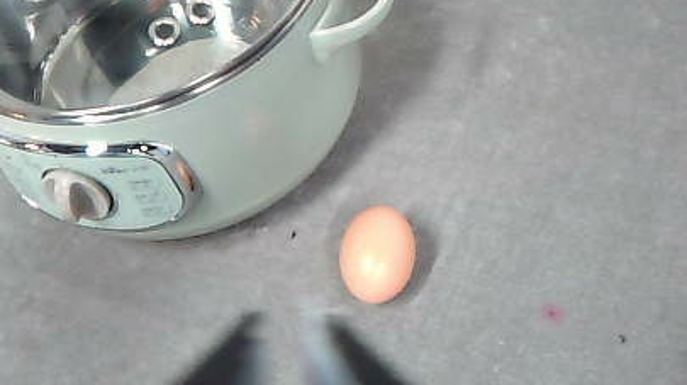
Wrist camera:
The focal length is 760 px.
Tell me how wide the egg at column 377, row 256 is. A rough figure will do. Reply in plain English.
Edge to edge, the egg at column 377, row 256 spans 4 cm.
